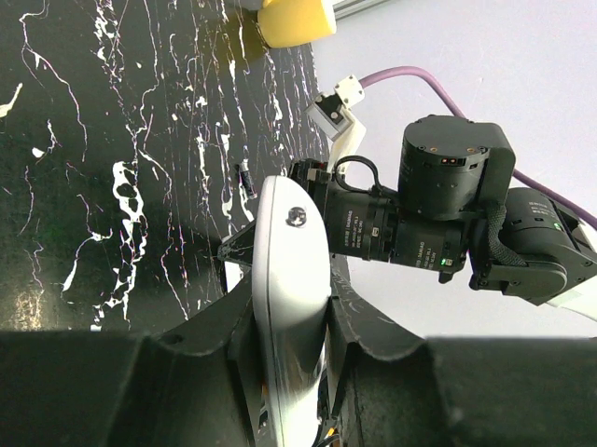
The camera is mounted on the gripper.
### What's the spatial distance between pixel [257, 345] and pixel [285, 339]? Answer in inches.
0.5 inches

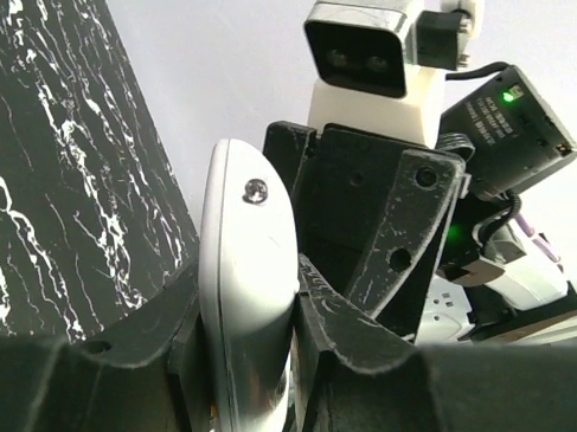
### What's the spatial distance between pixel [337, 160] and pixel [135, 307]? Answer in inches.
14.2 inches

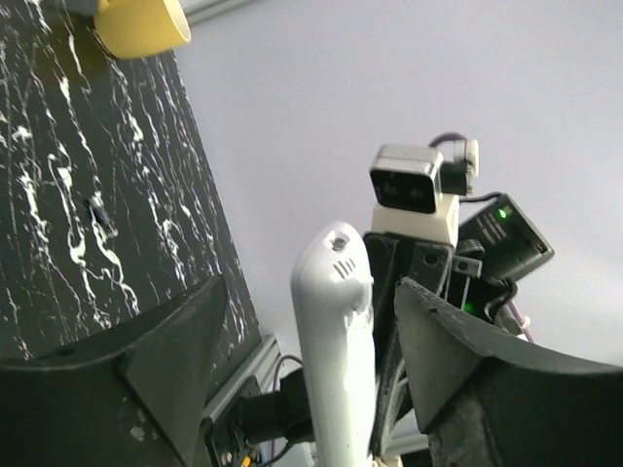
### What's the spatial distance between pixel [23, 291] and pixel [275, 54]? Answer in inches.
28.2 inches

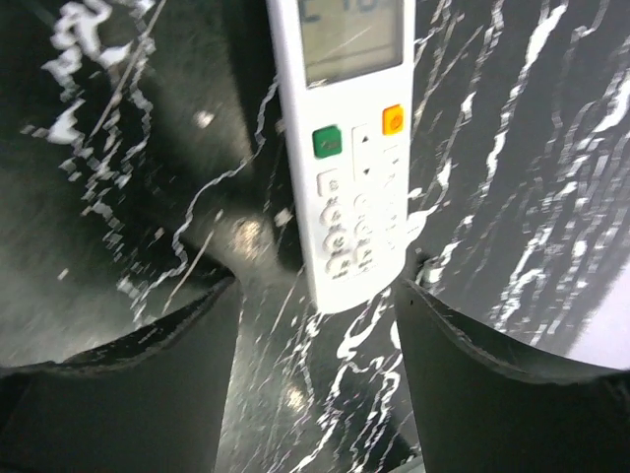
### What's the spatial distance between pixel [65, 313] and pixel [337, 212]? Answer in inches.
3.8 inches

